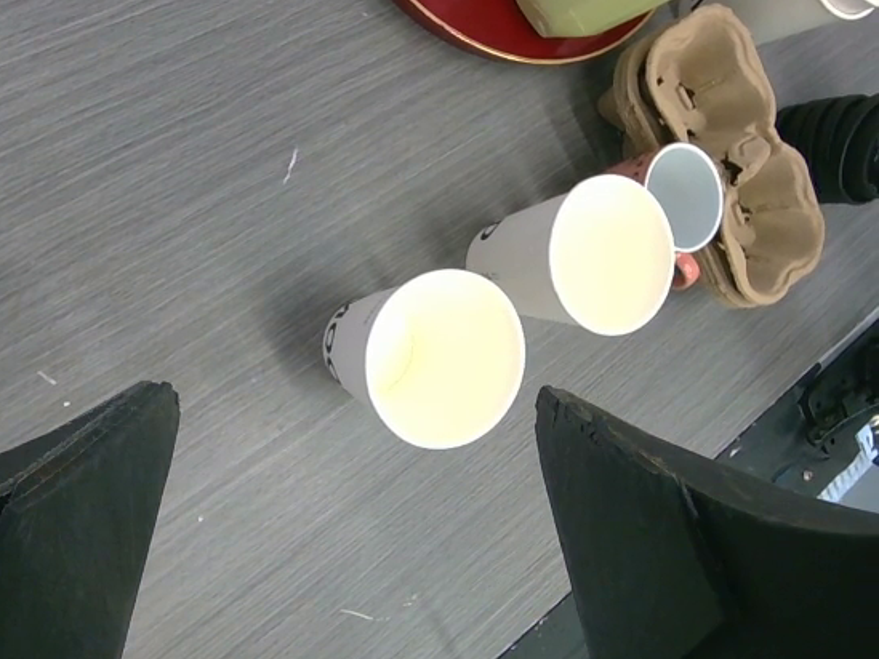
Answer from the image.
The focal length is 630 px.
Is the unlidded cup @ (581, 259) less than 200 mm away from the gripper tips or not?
nope

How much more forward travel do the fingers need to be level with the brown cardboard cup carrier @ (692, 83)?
I'd say 0.349 m.

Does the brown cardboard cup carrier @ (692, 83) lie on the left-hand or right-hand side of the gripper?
The answer is right.

